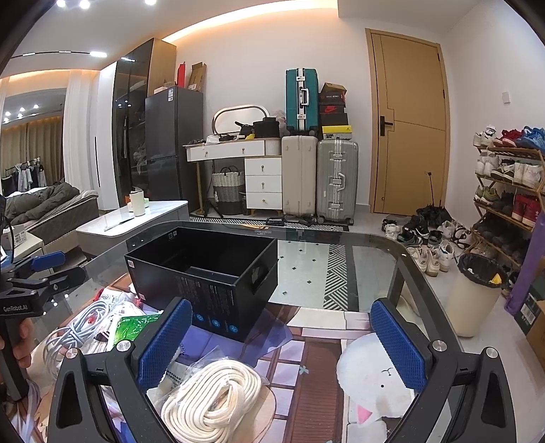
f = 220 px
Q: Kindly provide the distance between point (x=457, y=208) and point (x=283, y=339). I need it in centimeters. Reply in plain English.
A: Best guess: 234.0 centimeters.
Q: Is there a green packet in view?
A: yes
